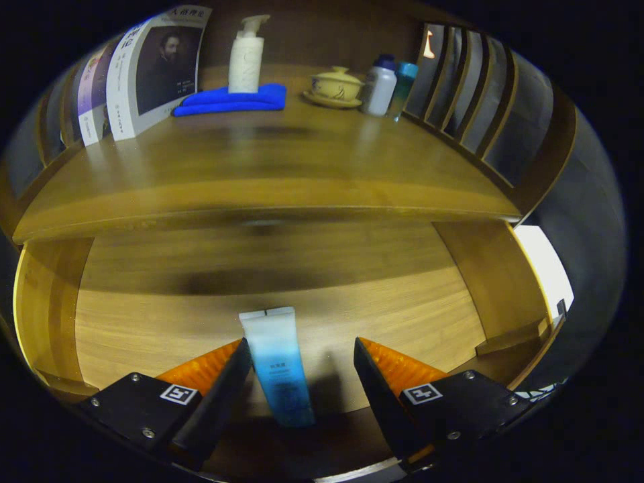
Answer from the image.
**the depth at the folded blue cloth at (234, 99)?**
19.0 cm

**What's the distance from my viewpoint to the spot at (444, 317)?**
20.1 cm

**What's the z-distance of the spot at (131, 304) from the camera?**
14.2 cm

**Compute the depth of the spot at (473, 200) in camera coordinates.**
15.3 cm

